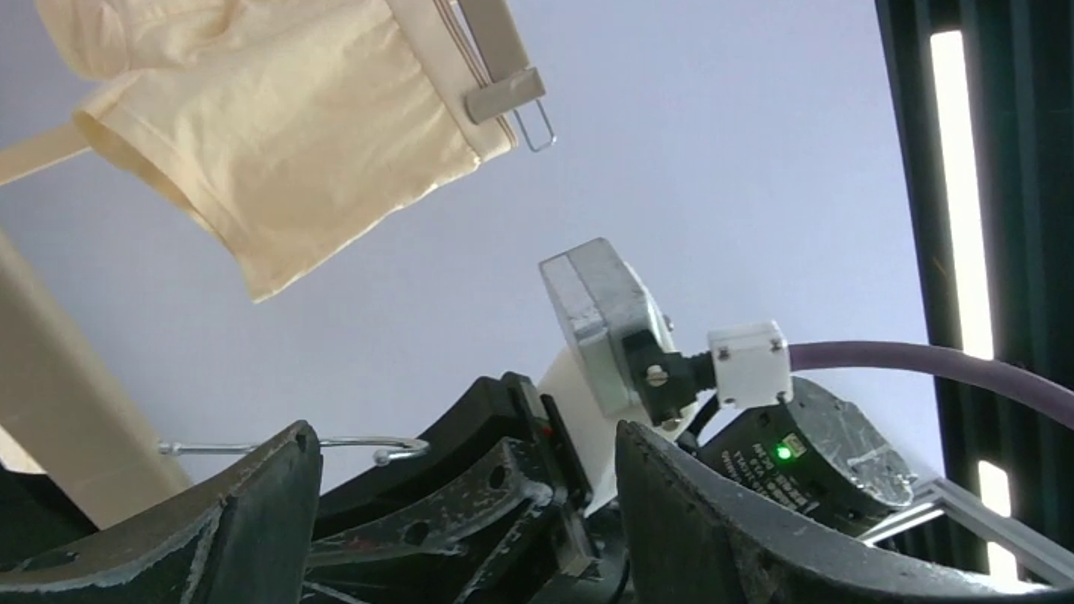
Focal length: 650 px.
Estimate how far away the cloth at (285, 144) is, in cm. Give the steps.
Real size ≈ 27.2 cm
Endpoints: (91, 144), (512, 144)
Apparent size = 512 − 91 = 421 px
Distance = focal length × real size / apparent size = 650 × 27.2 / 421 = 42.0 cm
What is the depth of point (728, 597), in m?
0.083
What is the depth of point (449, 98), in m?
0.437
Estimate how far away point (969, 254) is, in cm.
202.3
